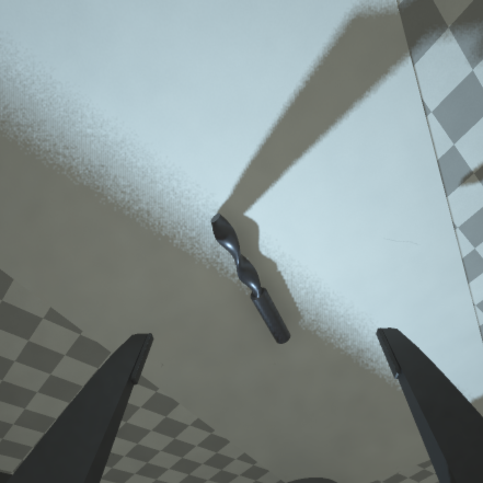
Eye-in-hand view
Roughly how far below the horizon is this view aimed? about 65°
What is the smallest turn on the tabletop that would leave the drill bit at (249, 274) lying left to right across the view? about 64°
